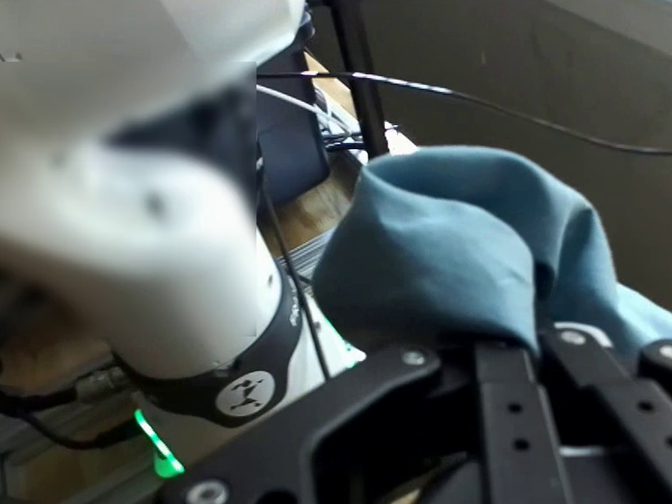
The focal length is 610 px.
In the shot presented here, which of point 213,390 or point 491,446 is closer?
point 491,446

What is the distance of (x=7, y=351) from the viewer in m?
0.65

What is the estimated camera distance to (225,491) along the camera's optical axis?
0.09 metres

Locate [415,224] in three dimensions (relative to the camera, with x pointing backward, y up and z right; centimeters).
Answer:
(-13.8, 0.6, 1.8)

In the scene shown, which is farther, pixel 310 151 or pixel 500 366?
pixel 310 151

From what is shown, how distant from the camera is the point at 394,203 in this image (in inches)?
5.58

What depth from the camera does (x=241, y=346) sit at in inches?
14.51

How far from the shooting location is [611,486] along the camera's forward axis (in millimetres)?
86

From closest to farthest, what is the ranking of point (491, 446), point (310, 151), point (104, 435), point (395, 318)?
1. point (491, 446)
2. point (395, 318)
3. point (104, 435)
4. point (310, 151)

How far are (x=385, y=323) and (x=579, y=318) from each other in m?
0.05

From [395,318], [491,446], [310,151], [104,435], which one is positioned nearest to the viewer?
[491,446]

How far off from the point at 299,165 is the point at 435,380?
0.60 m

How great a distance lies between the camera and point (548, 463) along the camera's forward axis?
0.269 ft

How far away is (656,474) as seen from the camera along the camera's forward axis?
8.0 cm

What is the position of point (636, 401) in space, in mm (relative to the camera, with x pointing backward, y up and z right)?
(-95, -24, 48)

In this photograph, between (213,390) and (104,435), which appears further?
(104,435)

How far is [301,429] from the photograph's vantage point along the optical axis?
0.10 m

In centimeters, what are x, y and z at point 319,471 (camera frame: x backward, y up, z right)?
(-9.6, -3.4, -0.2)

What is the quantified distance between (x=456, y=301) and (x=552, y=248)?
0.03 metres

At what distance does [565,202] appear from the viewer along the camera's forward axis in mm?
141

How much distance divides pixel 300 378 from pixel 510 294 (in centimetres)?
31.1

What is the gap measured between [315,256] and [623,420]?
21.52 inches
